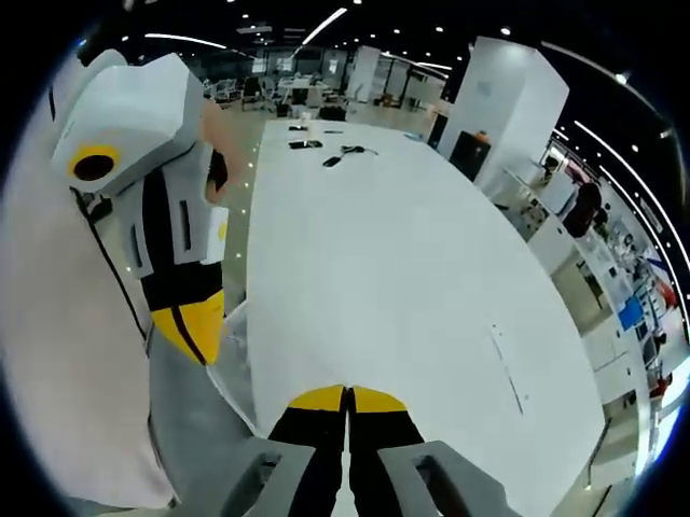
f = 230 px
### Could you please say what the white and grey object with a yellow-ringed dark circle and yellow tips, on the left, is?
A hand-held gripper

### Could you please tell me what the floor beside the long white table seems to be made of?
It seems to be made of smooth, glossy tiles.

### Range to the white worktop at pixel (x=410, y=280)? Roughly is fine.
That's 557 millimeters.

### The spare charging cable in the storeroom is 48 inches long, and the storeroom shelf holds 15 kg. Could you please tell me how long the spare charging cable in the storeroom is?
48 inches

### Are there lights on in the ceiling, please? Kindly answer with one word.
Yes

